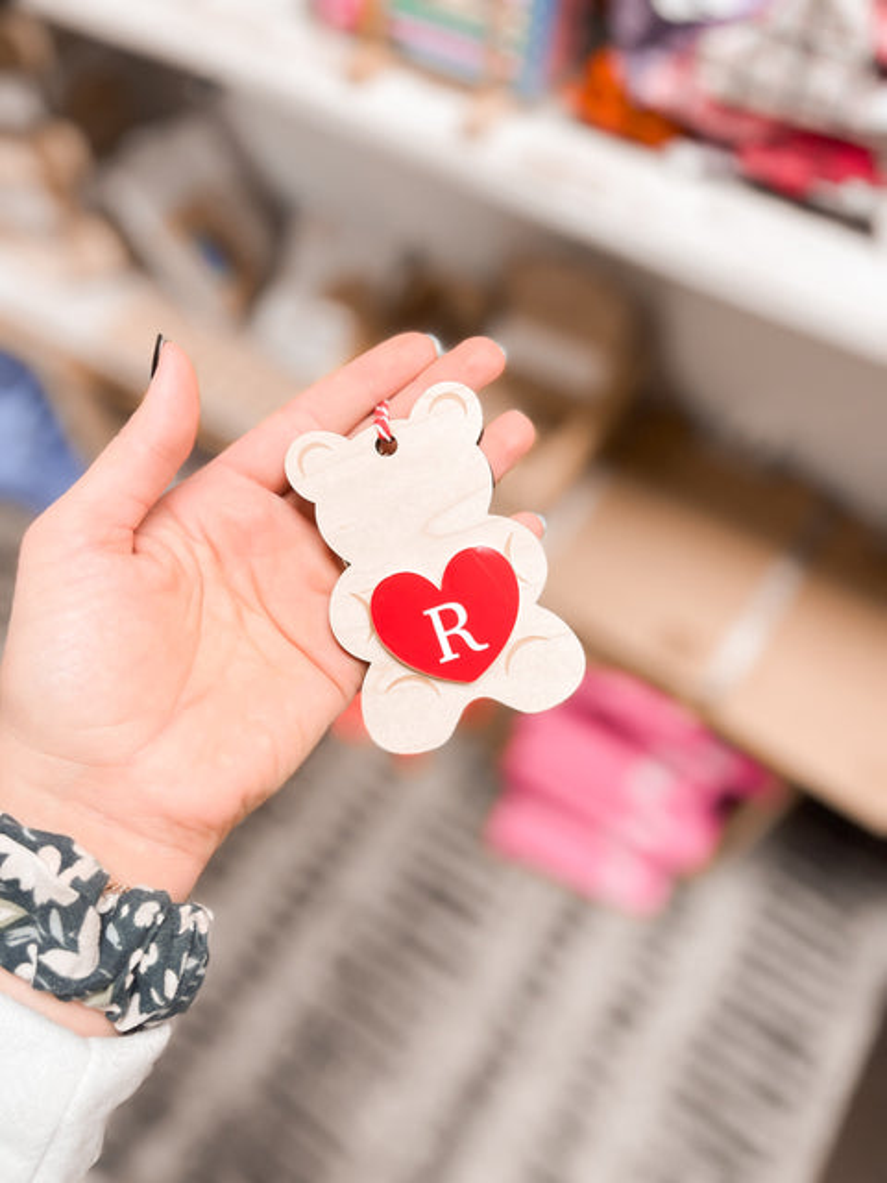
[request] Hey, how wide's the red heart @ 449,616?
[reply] 0.04 m
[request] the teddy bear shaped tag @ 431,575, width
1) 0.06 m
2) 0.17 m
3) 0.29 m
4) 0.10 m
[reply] 1
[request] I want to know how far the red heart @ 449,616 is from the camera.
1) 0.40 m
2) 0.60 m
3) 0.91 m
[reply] 1
